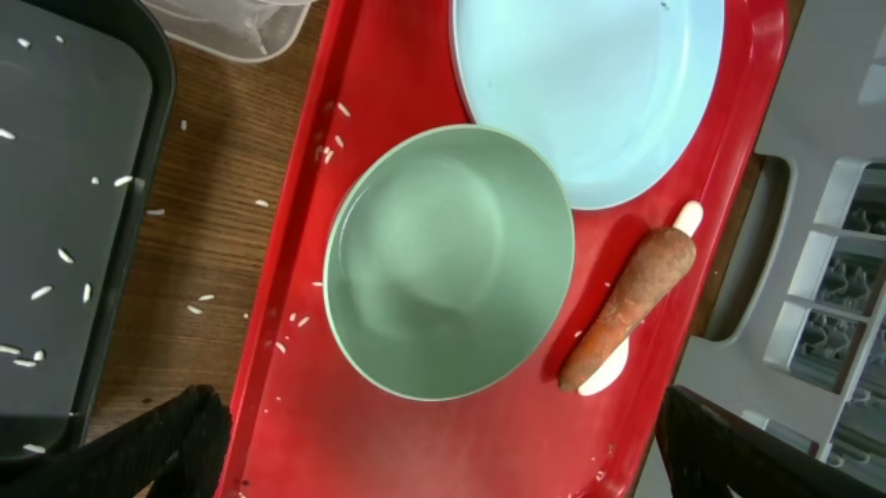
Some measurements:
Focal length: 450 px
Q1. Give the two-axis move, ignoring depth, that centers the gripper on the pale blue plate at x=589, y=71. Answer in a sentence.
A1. That's 82 mm to the right and 52 mm up.

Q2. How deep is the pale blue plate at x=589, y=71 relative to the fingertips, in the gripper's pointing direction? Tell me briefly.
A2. 201 mm ahead.

